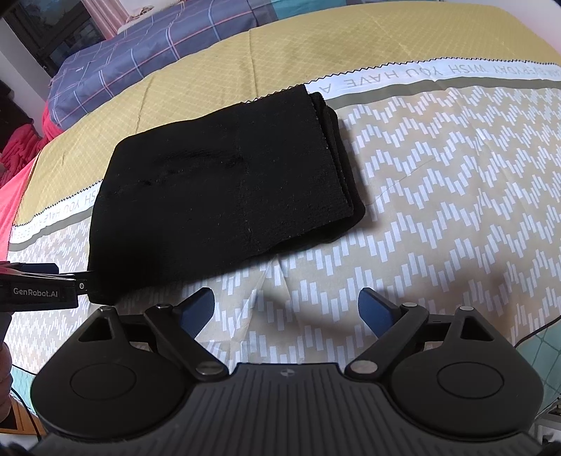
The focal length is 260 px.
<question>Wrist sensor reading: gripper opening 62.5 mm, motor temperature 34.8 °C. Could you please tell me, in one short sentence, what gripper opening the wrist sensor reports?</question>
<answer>The reported gripper opening is 62.5 mm.</answer>
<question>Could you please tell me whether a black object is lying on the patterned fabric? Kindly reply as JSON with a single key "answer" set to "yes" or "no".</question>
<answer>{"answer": "yes"}</answer>
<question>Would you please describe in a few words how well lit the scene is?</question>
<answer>Brightly and clearly lit</answer>
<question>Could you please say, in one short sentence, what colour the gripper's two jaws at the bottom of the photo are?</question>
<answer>The gripper's jaws are black.</answer>
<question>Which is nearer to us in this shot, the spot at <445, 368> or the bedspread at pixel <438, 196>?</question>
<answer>the spot at <445, 368></answer>
